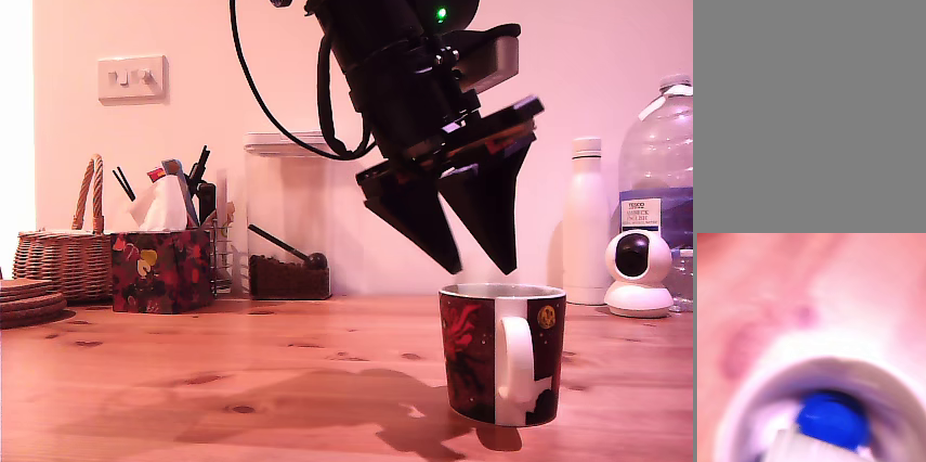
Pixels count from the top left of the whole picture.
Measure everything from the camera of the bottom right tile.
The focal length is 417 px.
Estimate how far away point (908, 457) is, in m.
0.186
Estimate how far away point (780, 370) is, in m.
0.159
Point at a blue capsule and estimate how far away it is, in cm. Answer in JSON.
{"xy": [832, 419], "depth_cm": 20.7}
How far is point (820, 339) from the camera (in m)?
0.232
